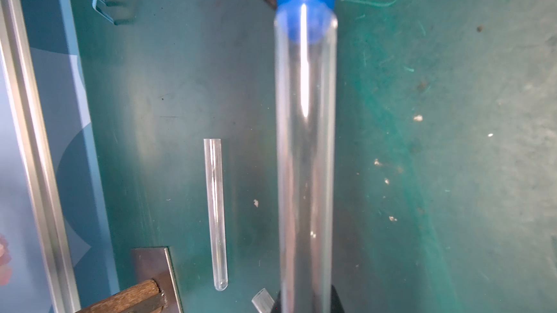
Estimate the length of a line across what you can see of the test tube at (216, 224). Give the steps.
Real size: about 14.7 cm
Endpoints: (212, 138), (220, 290)
Size in pixels = sqrt((220 - 212)^2 + (290 - 138)^2) = 152 px
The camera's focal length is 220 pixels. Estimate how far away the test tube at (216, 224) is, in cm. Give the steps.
Depth = focal length * real size / size in pixels = 220 * 14.7 / 152 = 21.3 cm
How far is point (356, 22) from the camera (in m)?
0.13
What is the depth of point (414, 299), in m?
0.13
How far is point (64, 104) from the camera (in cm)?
39.0
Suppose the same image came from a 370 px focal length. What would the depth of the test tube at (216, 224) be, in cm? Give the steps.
Depth = focal length * real size / size in pixels = 370 * 14.7 / 152 = 35.8 cm
